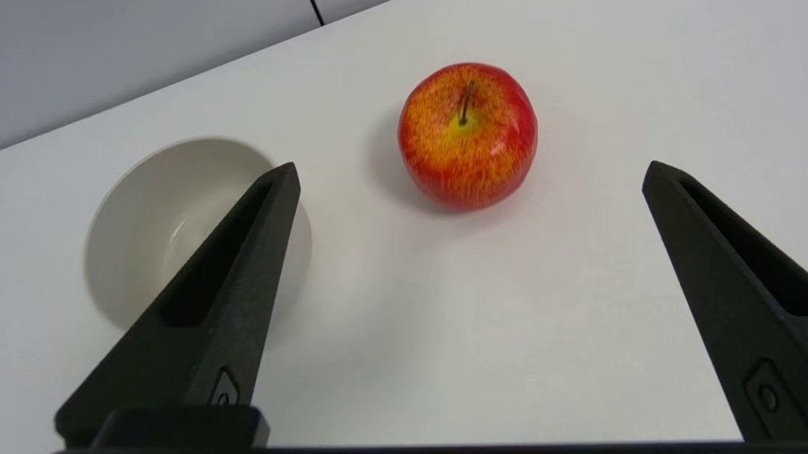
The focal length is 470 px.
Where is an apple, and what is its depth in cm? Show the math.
Pixel: (467, 136)
Edge pixels: (436, 71), (501, 200)
Apparent size = √((501 - 436)² + (200 - 71)²) = 144 px
Real size ≈ 7.9 cm
Distance from the camera = focal length × real size / apparent size = 470 × 7.9 / 144 = 25.8 cm
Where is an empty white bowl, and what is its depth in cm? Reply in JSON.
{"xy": [151, 221], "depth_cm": 27.9}
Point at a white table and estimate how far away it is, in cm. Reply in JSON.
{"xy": [624, 76], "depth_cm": 32.7}
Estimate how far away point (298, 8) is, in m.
0.359
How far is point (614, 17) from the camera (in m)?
0.349
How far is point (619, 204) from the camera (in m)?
0.289
